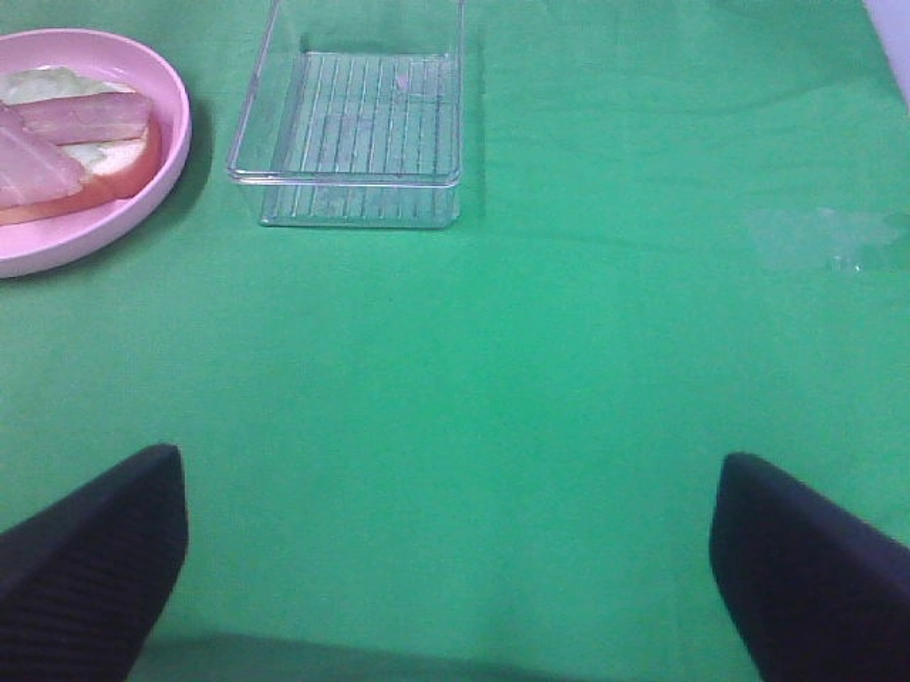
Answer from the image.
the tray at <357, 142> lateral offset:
2 inches to the left.
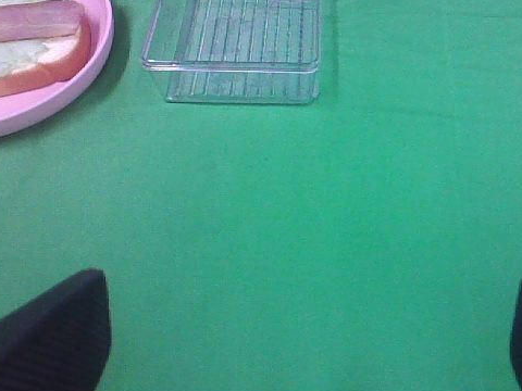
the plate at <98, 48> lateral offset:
6 inches to the left.
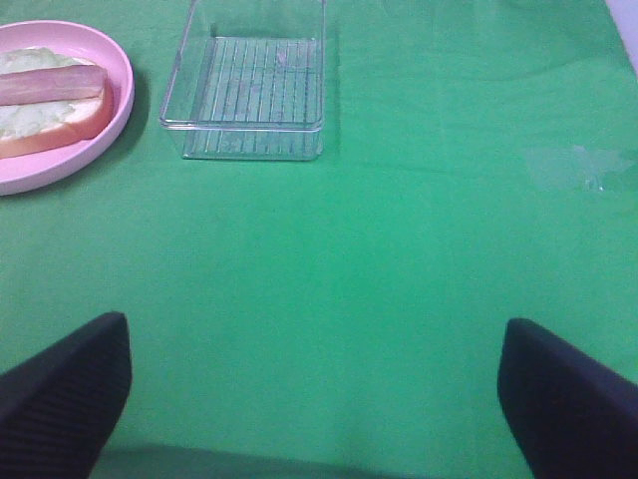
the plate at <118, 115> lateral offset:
6 inches to the left.
